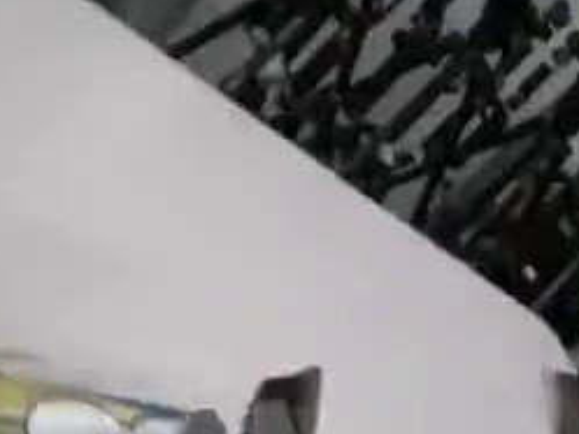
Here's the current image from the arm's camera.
Input: Work out which of the surface at <442, 61> and the surface at <61, 98> is closer to the camera.
Output: For the surface at <442, 61> versus the surface at <61, 98>, closer to the camera is the surface at <61, 98>.
Input: How far back is the surface at <298, 100> relative to the surface at <238, 351>, as seen by the camera? Use centimetres.
Output: The surface at <298, 100> sits deeper in the scene than the surface at <238, 351>, by 77.2 centimetres.
Input: Hey, which is nearer the camera, the surface at <115, 335> or the surface at <289, 191>?
Output: Looking at the surface at <115, 335> and the surface at <289, 191>, the camera sits closer to the surface at <115, 335>.
Input: Range to the surface at <568, 121>? Use centimetres.
Output: The photo places the surface at <568, 121> at a depth of 144.6 centimetres.
